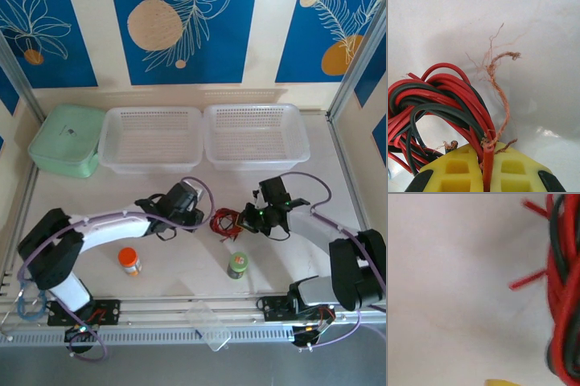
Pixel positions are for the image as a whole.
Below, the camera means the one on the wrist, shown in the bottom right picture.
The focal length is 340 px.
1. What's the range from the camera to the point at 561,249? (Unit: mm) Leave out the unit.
131
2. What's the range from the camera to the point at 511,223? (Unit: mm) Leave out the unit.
181
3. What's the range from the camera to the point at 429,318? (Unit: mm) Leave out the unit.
161
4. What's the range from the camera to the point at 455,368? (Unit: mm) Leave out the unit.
162
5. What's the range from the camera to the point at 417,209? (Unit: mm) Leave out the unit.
165
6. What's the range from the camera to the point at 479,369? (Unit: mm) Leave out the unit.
166
